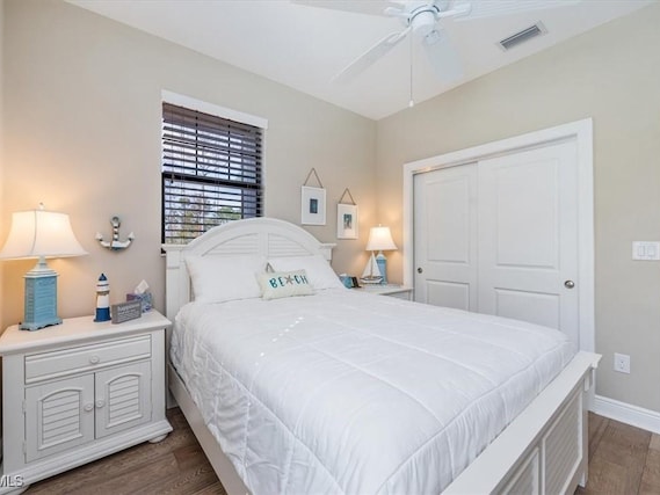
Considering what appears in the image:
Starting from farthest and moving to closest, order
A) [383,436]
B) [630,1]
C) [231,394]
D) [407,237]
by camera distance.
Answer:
1. [407,237]
2. [630,1]
3. [231,394]
4. [383,436]

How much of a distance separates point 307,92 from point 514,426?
3155mm

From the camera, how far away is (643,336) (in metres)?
2.19

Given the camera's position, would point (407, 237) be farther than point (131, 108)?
Yes

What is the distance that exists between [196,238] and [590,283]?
2.94 m

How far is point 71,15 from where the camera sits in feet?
6.48

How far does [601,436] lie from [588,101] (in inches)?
89.4

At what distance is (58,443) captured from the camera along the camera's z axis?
151cm

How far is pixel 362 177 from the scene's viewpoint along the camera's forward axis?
378 centimetres

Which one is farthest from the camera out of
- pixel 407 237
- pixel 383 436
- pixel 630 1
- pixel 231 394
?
pixel 407 237

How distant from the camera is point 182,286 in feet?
7.55

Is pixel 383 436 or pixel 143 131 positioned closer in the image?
pixel 383 436

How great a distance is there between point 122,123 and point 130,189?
463mm

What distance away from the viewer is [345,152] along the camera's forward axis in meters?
3.59

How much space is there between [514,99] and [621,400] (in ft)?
7.83

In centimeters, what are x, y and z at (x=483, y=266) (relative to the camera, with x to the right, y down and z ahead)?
(141, 17, 302)

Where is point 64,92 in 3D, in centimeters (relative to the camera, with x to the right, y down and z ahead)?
(-170, -99, 194)

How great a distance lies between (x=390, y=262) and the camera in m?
3.80

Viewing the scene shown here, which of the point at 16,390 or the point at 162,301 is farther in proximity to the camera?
the point at 162,301

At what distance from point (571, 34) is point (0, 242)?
13.2 ft

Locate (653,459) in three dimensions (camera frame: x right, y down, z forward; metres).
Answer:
(1.78, 1.17, 1.85)

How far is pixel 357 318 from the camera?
68.4 inches

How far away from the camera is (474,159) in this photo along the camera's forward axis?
3030 millimetres
